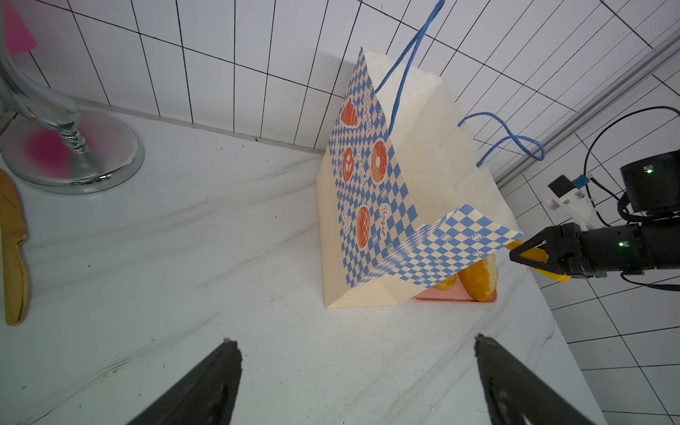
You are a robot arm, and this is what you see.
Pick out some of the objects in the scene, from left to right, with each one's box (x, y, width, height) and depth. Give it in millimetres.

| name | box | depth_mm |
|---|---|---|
| blue checkered paper bag | [317, 49, 205, 259] | 228 |
| pink tray | [412, 281, 85, 23] | 544 |
| bread roll | [458, 254, 40, 48] | 499 |

